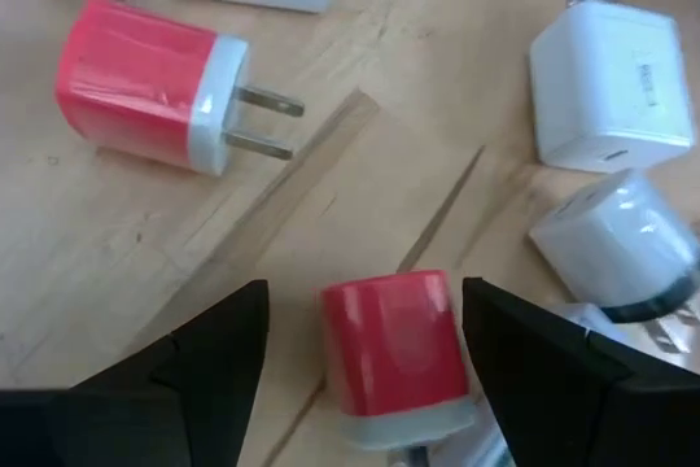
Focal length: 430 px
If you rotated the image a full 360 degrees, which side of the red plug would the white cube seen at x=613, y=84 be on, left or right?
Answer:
Right.
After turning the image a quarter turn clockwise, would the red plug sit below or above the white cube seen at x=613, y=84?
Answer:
Above.
